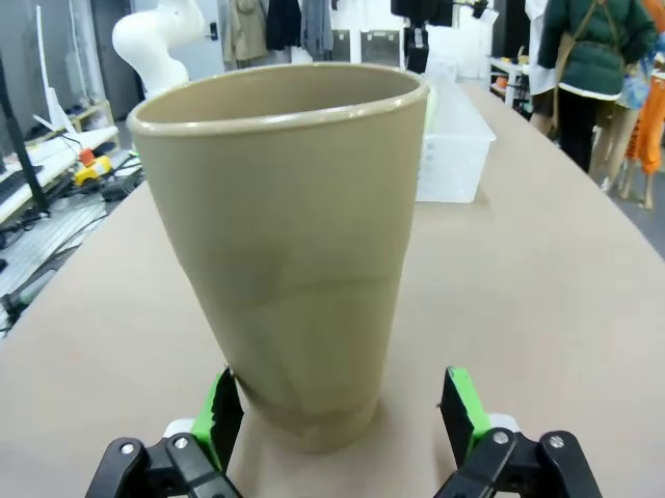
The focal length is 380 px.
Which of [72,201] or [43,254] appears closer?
[43,254]

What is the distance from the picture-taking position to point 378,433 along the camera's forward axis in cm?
17.8

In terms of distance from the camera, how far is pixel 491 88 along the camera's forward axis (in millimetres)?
2714

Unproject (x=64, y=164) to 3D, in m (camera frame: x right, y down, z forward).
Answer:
(-0.729, -0.268, 0.809)

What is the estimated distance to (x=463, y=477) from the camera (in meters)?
0.073

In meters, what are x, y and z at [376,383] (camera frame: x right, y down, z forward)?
(0.017, 0.050, 0.150)

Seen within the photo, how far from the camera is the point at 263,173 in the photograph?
68 mm

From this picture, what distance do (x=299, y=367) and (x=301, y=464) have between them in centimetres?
8.4

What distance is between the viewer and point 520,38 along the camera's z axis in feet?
10.267

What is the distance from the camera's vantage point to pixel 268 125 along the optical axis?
0.202 feet

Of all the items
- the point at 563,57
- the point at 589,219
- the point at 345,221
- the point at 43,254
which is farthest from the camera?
the point at 563,57

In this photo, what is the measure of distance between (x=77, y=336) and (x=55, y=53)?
3.473 meters

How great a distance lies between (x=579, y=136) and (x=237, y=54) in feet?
10.116

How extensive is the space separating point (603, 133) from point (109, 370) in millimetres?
2407

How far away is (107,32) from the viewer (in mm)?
3339

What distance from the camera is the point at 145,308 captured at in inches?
10.08

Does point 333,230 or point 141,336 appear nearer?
point 333,230

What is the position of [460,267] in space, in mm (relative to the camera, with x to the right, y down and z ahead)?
(97, 3, 280)

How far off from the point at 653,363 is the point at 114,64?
5.209 meters

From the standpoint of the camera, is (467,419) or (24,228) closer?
(467,419)

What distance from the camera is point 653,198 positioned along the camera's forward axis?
7.063ft

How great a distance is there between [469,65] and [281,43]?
1.911 metres

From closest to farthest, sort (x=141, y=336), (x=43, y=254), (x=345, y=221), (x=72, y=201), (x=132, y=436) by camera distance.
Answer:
(x=345, y=221)
(x=132, y=436)
(x=141, y=336)
(x=43, y=254)
(x=72, y=201)
